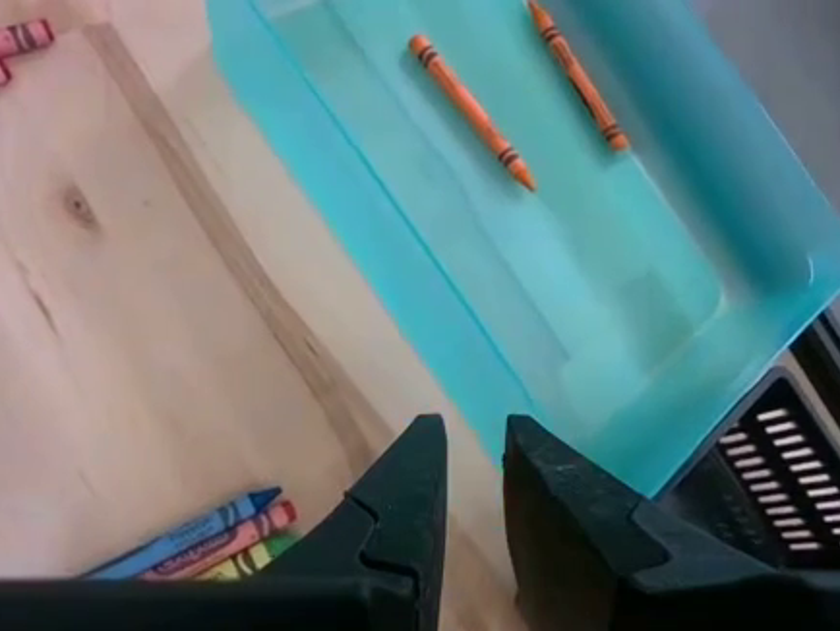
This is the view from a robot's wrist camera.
- Of the blue crayon at (250, 504) or the orange crayon at (422, 49), which one would someone be wrong to call the one on the right in this photo?
- the blue crayon
- If the arm must stay on the far side of the blue crayon at (250, 504) from the orange crayon at (422, 49), which side of the blue crayon at (250, 504) should it be on, right or left?
- left
